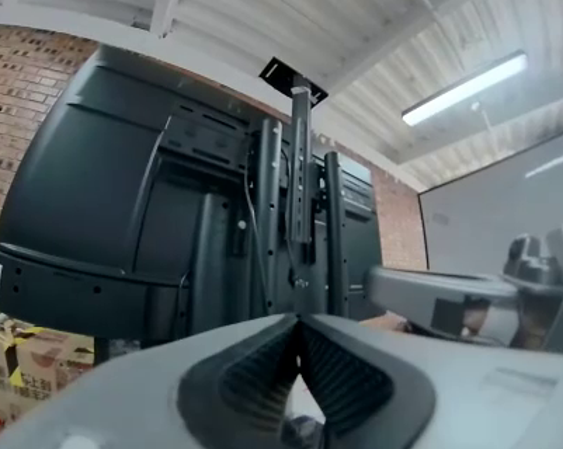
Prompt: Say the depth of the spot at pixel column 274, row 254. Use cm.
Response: 37.6

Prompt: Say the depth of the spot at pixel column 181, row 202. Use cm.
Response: 41.2

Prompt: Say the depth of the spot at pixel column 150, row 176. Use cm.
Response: 38.4

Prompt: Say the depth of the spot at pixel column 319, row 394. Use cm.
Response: 8.8

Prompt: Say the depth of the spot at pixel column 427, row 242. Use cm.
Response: 119.5

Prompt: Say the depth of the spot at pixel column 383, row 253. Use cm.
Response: 202.7

